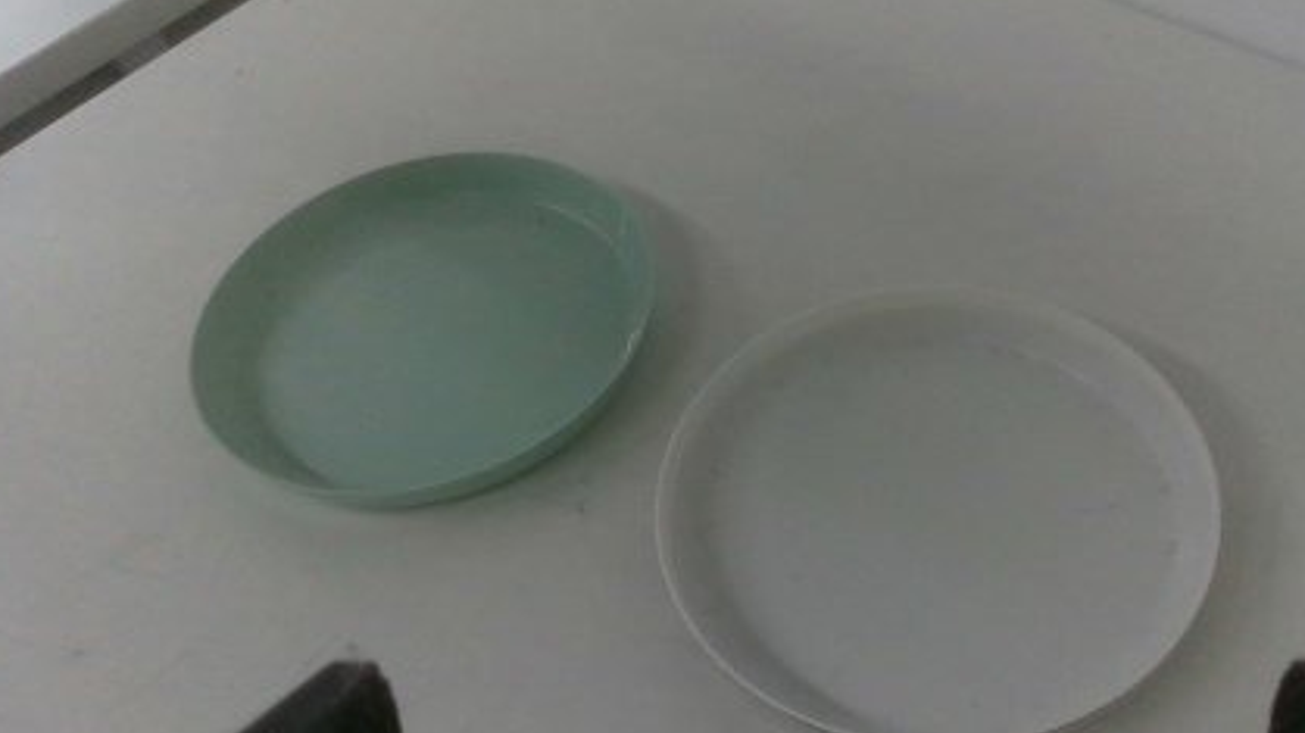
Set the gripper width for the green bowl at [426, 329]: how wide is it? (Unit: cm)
18.8 centimeters

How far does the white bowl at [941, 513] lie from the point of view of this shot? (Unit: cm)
49.2 centimeters

